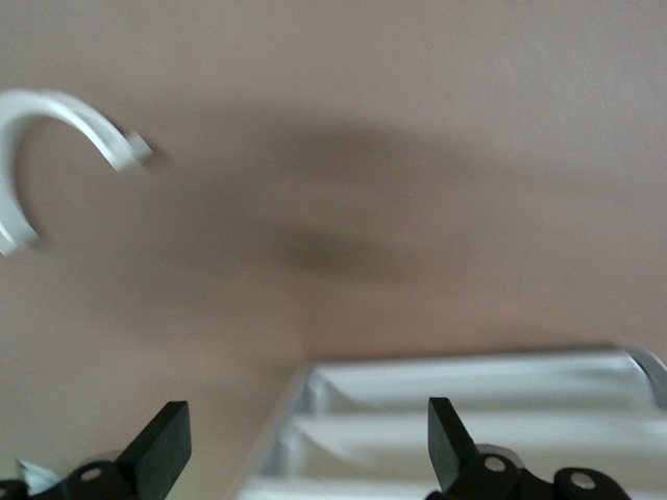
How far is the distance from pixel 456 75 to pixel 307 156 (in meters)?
0.120

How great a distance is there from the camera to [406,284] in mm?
330

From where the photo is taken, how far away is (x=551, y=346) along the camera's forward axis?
0.320 metres

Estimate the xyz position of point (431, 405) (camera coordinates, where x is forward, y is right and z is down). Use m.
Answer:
(0.141, 0.033, 0.053)

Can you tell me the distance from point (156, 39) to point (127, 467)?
307mm

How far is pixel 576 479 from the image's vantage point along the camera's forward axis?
0.313 ft

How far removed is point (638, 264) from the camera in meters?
0.284

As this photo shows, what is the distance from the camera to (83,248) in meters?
0.393

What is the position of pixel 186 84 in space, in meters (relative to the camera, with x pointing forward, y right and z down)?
(0.313, -0.118, -0.133)

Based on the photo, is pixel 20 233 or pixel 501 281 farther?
pixel 20 233

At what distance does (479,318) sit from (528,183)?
11.2 cm

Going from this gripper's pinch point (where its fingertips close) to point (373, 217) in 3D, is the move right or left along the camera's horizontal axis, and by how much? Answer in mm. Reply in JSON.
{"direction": "right", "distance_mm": 39}

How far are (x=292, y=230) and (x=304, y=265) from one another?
0.032 meters

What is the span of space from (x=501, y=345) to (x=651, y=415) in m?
0.108

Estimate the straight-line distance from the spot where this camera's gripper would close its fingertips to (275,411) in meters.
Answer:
0.270

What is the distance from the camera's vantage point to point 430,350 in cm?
34.5

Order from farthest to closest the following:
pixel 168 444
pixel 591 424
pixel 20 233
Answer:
pixel 20 233 → pixel 591 424 → pixel 168 444

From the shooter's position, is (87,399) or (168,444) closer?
(168,444)

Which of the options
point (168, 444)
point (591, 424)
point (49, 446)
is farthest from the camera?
point (49, 446)

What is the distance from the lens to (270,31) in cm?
28.6

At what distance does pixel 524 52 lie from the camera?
256 millimetres

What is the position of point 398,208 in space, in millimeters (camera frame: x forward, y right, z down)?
(310, 47, -35)

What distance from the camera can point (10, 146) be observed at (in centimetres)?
36.8

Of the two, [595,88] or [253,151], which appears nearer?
[595,88]

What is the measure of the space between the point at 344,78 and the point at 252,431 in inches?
14.07

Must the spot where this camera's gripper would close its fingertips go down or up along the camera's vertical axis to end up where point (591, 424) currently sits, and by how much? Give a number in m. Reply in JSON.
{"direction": "down", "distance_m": 0.040}

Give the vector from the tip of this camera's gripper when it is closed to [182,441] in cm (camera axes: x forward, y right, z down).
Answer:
(-2.0, -4.5, 0.5)
